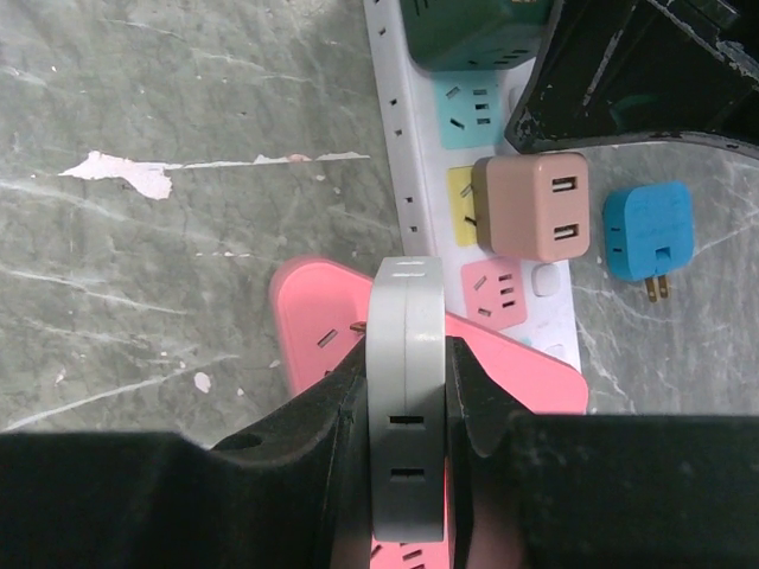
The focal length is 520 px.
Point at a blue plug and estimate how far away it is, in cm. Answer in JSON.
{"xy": [648, 210], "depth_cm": 31.0}
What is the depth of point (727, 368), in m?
0.393
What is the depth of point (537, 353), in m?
0.208
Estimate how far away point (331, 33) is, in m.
0.221
